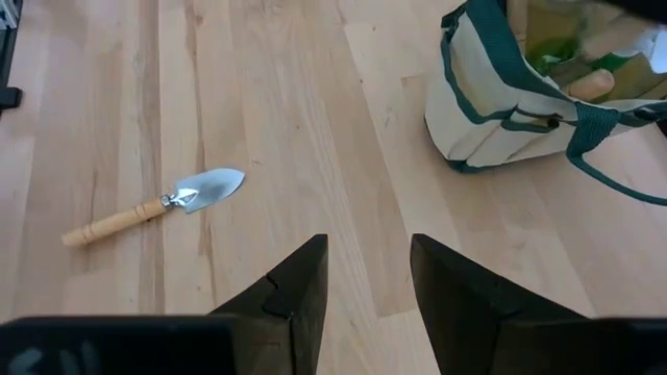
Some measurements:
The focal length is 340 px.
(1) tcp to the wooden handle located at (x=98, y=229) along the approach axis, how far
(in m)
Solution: 0.187 meters
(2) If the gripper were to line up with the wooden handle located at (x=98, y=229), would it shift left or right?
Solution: left
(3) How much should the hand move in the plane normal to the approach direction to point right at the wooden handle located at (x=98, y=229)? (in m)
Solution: 0.237 meters left and 0.092 meters down
